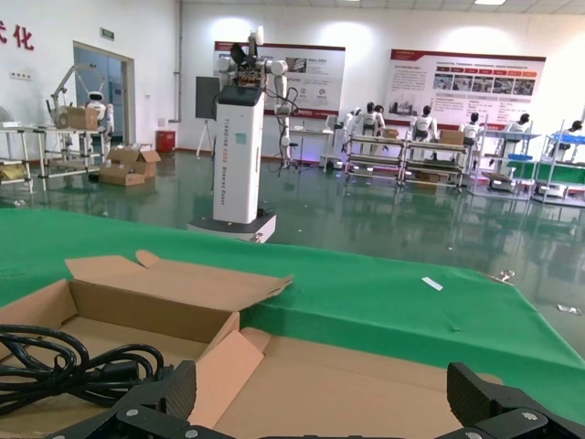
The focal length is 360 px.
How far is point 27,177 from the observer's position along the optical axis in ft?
13.49

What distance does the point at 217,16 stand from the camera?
6.42 metres

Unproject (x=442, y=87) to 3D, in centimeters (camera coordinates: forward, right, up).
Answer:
(605.4, 252.4, 228.7)

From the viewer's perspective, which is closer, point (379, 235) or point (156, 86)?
point (379, 235)

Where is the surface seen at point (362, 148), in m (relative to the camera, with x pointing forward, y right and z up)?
(6.133, 1.162, 1.251)

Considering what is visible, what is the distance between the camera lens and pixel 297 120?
6.54 metres

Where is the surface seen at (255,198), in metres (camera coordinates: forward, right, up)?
(2.738, -0.297, 0.181)

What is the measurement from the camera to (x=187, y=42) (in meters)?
6.64

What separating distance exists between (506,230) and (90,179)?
526.0 centimetres

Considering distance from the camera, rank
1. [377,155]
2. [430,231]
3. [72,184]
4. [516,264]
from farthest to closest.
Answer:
[377,155], [72,184], [430,231], [516,264]

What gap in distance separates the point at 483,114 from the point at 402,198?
2408mm

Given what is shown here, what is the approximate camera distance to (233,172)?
2572 millimetres

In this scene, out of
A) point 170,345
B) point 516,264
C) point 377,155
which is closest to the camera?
point 170,345

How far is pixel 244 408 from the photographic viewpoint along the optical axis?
34.3 centimetres

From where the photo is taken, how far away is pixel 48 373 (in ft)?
1.11

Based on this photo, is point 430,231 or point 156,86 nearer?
point 430,231

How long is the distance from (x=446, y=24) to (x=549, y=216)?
349.8 cm

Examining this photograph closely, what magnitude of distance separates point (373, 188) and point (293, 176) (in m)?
1.30

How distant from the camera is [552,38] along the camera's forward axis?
5636mm

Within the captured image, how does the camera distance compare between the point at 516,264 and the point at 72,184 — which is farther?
the point at 72,184

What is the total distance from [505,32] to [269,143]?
4263mm

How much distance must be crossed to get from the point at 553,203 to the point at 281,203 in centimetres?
424.7

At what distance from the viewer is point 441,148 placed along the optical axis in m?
5.64
